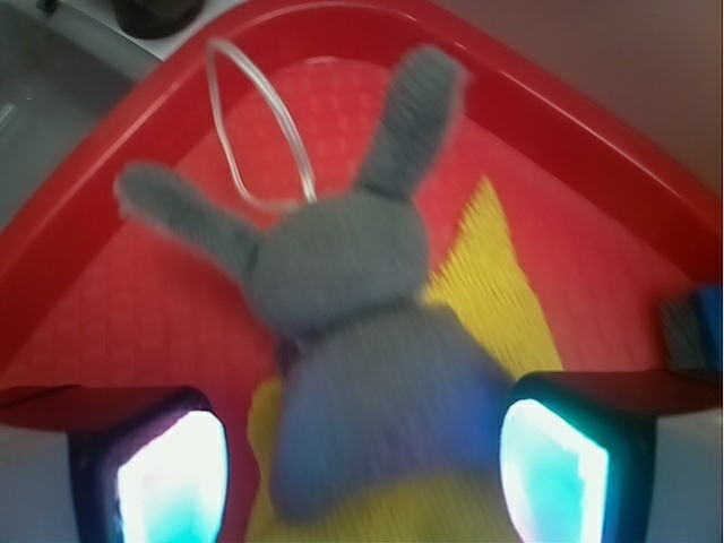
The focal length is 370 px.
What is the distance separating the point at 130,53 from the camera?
0.14 metres

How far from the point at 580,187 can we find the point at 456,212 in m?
0.04

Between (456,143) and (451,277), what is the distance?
0.154 ft

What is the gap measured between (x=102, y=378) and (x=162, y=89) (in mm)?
84

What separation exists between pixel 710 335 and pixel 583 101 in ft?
0.26

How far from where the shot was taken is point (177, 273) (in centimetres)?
11.0

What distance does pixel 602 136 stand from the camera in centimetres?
10.7

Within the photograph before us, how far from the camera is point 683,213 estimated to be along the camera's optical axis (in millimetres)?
105

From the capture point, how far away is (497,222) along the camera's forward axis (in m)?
0.12

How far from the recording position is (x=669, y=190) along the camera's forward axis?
10.4 centimetres

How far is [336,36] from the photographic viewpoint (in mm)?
120

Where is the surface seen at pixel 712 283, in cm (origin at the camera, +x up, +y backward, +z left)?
(-0.2, -10.9, -12.0)

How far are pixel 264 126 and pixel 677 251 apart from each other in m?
0.14

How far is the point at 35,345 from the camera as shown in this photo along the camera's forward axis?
10.3 centimetres

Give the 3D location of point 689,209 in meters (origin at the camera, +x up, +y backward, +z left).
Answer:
(0.020, -0.103, -0.105)

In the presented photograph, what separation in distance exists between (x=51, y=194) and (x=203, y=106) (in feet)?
0.16

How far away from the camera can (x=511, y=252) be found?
115 millimetres

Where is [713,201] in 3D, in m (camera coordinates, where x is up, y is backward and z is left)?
(0.023, -0.103, -0.115)
